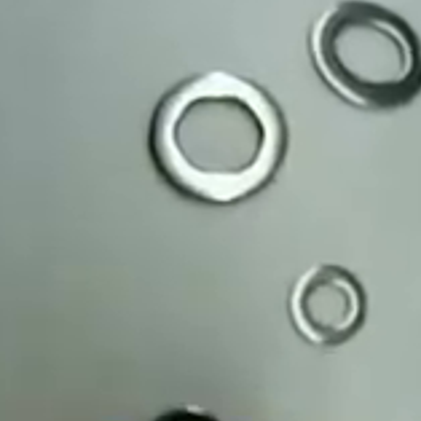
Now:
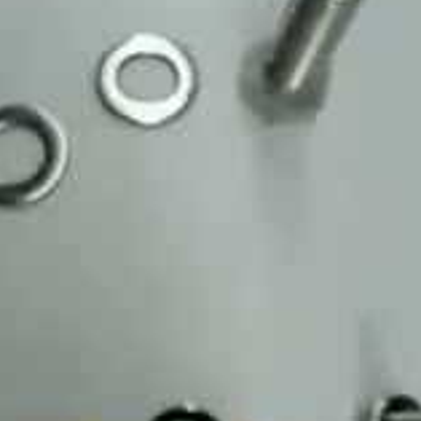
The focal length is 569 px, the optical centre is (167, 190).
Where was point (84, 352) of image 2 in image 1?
[310, 393]
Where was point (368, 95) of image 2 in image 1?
out of view
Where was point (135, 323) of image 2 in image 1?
[371, 355]
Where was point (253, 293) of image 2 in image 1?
out of view
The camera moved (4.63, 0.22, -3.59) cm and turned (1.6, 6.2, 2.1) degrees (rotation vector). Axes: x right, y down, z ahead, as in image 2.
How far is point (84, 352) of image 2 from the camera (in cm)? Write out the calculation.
In image 1: (310, 393)
Lens distortion: too large to triangulate
Depth ≈ 16.2 cm
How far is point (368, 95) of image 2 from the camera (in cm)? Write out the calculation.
In image 1: out of view, so can't triangulate
Depth ≈ 20.3 cm
